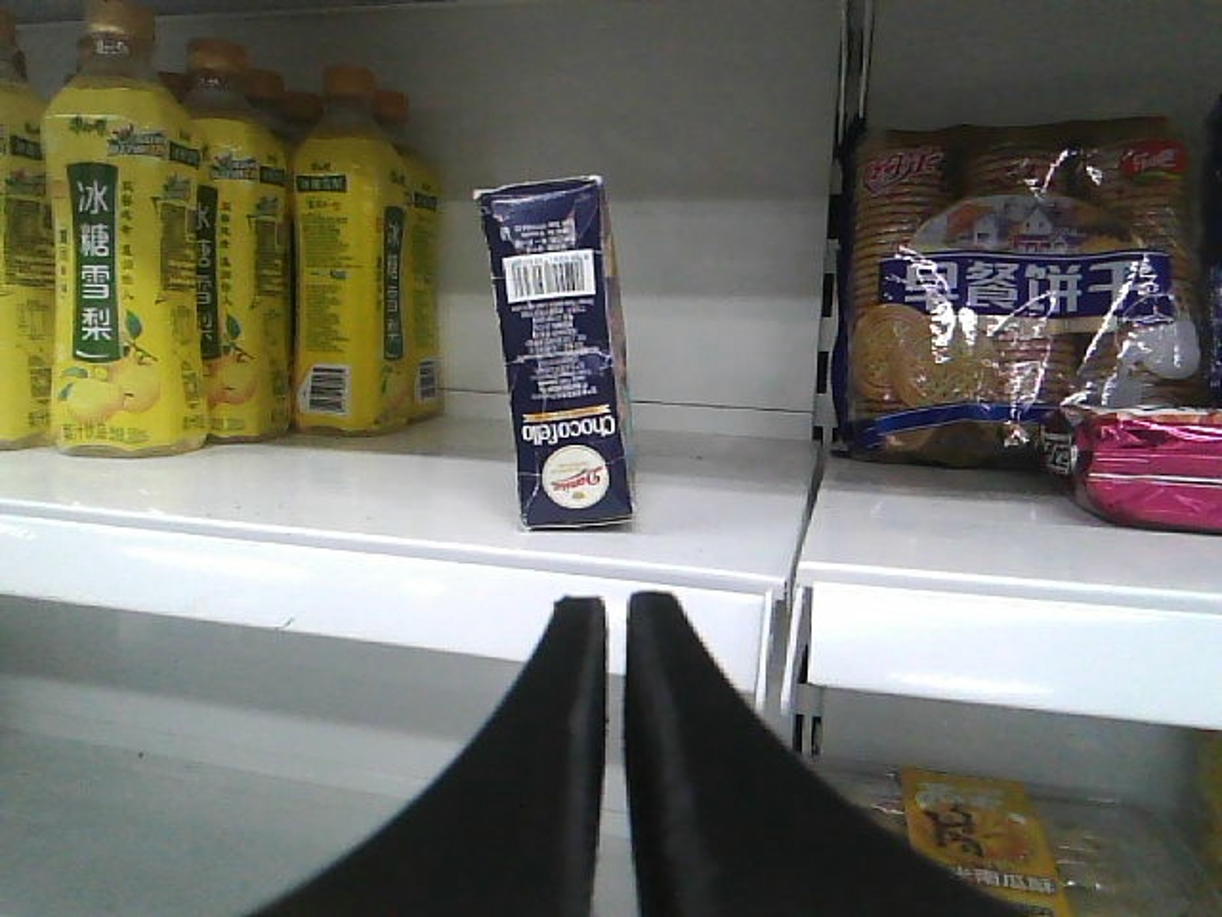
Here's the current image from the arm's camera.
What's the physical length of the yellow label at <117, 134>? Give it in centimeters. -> 17.3 cm.
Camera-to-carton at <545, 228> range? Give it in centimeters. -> 32.0 cm.
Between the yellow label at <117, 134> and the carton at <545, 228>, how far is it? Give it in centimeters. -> 24.3 cm.
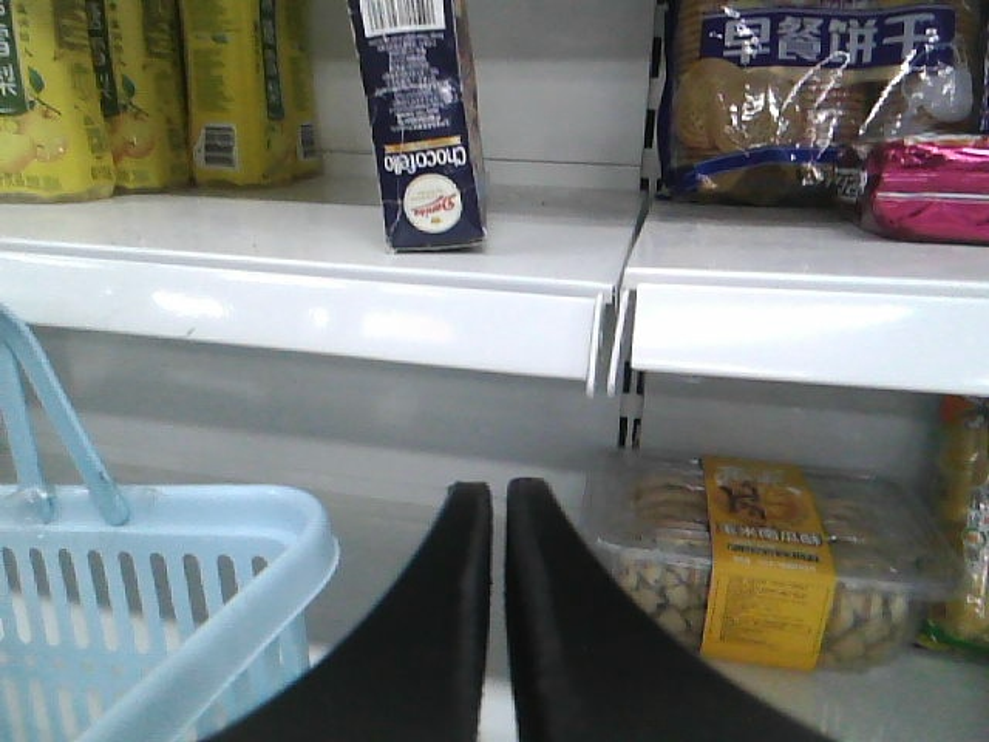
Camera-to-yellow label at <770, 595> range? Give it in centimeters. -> 48.6 cm.
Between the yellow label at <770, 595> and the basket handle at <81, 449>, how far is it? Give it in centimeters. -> 40.0 cm.
